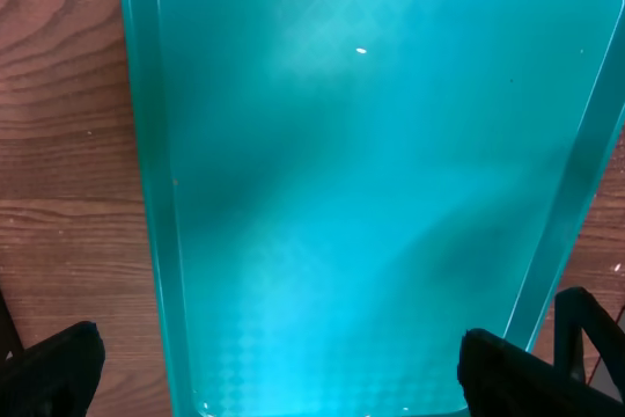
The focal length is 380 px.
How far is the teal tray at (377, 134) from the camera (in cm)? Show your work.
Physical size ≈ 30.2 cm
Edges: (146, 208), (587, 208)
Apparent size = 587 - 146 = 441 px
Distance from the camera = focal length · physical size / apparent size = 380 · 30.2 / 441 = 26.0 cm
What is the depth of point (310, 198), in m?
0.259
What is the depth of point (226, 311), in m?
0.294
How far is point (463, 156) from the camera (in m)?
0.254
